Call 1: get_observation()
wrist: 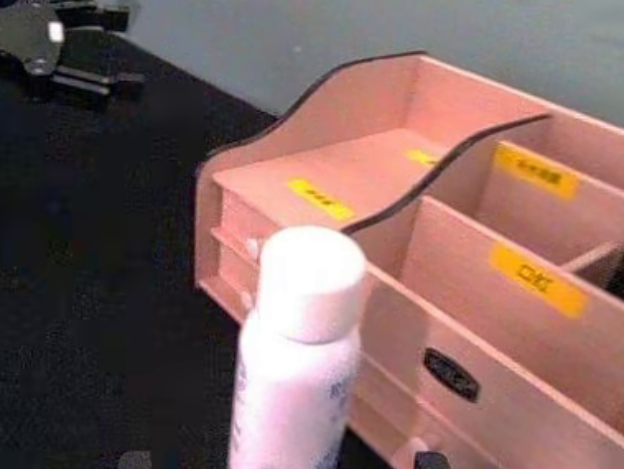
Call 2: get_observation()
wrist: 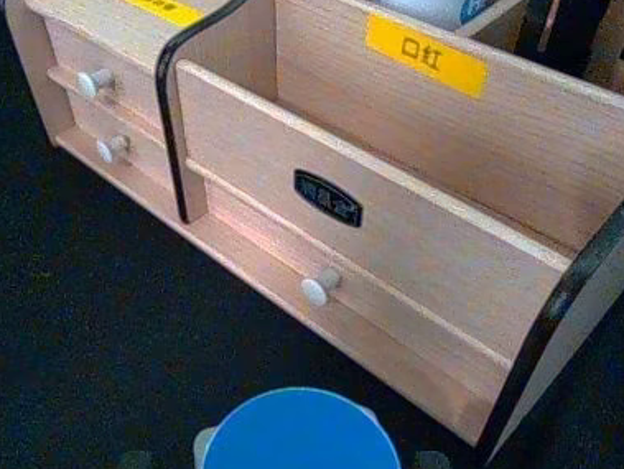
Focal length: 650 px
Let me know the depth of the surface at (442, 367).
The depth is 245 mm.
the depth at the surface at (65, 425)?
I'd say 235 mm.
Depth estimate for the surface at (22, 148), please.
Looks like 353 mm.
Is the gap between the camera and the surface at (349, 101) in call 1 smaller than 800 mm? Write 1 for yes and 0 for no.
1
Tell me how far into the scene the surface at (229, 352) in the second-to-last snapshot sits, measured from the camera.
Roughly 377 mm.
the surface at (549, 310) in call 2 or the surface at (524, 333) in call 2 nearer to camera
The surface at (549, 310) in call 2, it seems.
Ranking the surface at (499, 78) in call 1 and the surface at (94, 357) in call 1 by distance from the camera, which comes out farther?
My answer is the surface at (499, 78) in call 1.
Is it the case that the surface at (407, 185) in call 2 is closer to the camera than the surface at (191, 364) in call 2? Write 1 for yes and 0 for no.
1
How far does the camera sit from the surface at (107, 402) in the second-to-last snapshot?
That's 331 mm.
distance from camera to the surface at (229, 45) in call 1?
747 mm or so.
